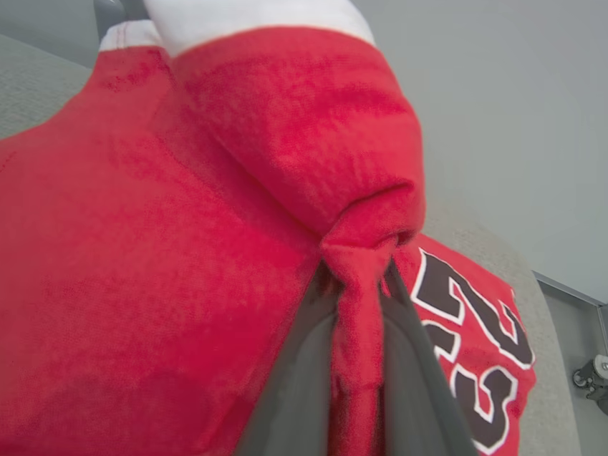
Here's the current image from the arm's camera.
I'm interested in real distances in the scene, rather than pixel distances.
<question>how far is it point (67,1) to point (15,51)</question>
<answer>30.7 cm</answer>
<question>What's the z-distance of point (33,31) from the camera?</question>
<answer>49.6 cm</answer>
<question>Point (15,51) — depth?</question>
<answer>22.9 cm</answer>
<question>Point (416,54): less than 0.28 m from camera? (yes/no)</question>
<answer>No</answer>
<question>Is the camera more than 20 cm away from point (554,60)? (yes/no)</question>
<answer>Yes</answer>
